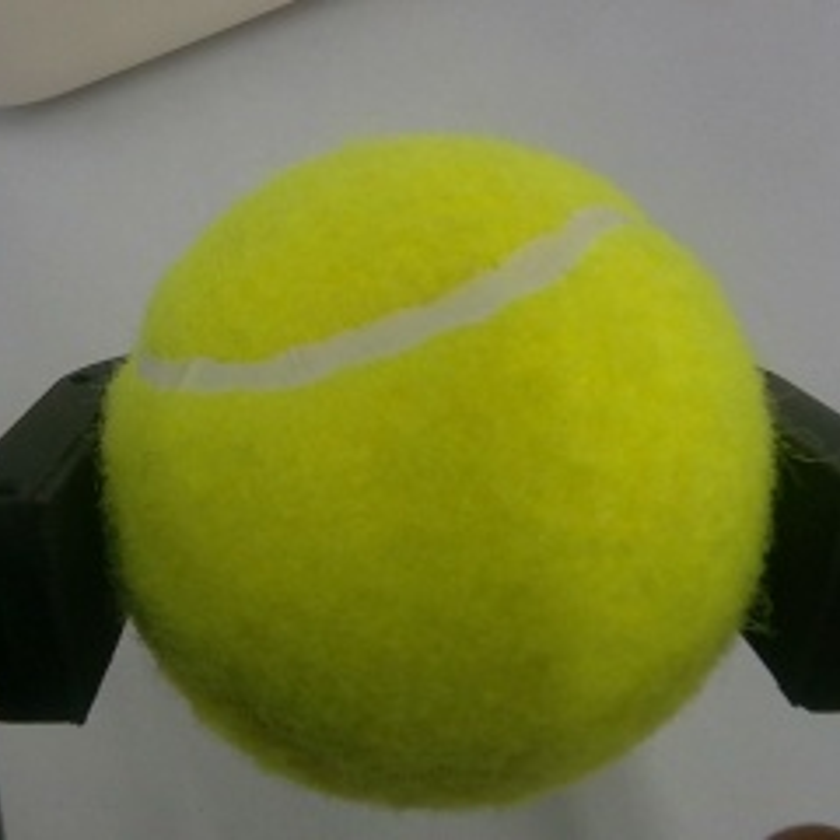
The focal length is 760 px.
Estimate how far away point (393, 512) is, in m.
0.061
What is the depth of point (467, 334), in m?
0.063
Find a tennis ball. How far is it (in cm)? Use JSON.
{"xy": [442, 470], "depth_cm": 6.1}
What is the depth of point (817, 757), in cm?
13.8
